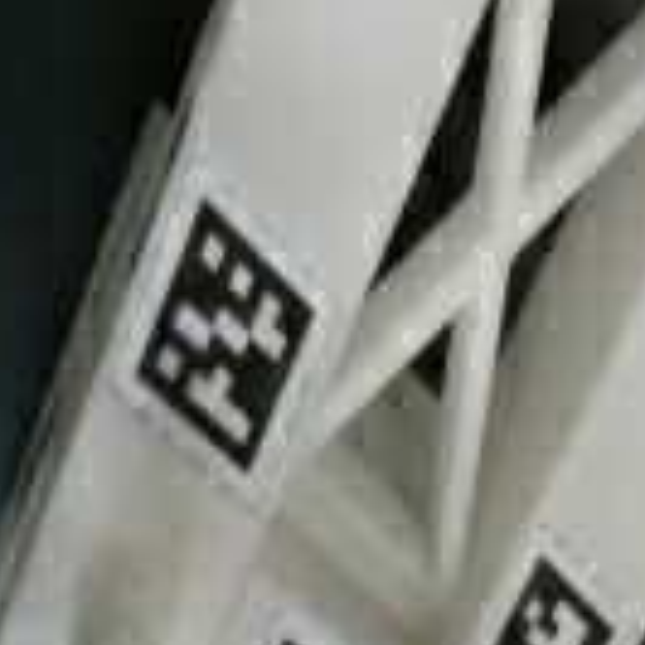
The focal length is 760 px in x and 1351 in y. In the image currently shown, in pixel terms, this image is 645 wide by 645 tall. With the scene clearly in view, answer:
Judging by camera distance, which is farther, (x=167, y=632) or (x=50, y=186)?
(x=50, y=186)

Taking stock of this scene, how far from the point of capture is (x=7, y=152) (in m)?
0.213

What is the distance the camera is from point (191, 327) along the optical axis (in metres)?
0.118

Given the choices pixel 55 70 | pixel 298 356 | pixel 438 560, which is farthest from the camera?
pixel 55 70

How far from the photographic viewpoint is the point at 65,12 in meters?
0.205

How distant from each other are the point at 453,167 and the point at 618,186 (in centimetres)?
8.7

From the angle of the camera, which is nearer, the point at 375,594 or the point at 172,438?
the point at 172,438

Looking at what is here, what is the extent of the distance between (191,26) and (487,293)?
0.108 metres

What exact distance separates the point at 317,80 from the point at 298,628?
0.180 feet

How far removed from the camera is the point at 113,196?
217 mm

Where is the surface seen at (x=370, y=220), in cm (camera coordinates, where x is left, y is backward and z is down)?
(-0.7, -11.6, -0.9)

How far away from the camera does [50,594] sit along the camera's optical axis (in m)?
0.127

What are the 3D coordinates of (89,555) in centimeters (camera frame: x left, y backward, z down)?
(3.6, -12.6, 2.1)

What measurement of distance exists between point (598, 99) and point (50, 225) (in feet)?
0.494

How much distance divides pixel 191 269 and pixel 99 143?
0.354 feet

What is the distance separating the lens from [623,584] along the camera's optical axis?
0.451ft

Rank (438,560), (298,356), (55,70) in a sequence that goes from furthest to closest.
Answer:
(55,70) > (438,560) > (298,356)

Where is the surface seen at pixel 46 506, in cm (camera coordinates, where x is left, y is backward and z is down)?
(4.2, -12.4, 1.6)

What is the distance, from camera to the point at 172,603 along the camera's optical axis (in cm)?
12.9

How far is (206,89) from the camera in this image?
110 mm

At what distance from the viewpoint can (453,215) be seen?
0.134 meters

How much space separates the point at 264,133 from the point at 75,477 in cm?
4.2
